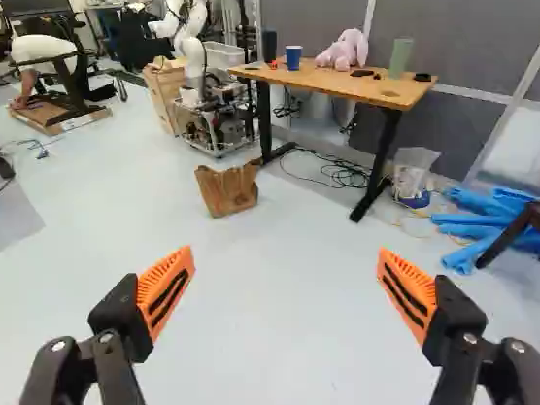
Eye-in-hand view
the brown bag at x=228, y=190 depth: 135 cm
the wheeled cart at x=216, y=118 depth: 173 cm
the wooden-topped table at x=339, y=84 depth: 111 cm
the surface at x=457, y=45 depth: 110 cm
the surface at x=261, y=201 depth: 152 cm
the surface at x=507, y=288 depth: 98 cm
